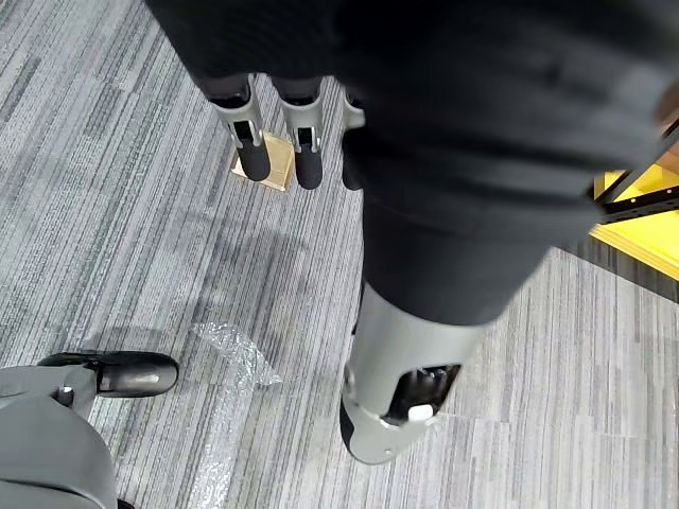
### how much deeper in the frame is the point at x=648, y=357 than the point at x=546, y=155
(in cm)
99.8

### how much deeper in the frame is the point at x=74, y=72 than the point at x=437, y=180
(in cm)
55.2

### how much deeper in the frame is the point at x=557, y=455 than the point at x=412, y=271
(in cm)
71.5

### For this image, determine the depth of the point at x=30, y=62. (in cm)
59.5

